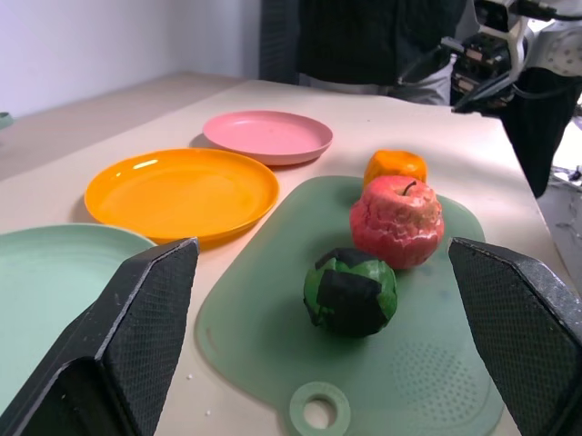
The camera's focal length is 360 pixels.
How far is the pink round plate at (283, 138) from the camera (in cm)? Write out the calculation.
Actual size ≈ 18.5 cm
Edge pixels: (207, 138), (332, 138)
Apparent size = 332 − 207 = 125 px
Depth = focal length × actual size / apparent size = 360 × 18.5 / 125 = 53.3 cm
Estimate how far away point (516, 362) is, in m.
0.072
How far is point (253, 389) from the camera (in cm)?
20.8
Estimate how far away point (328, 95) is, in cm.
86.1
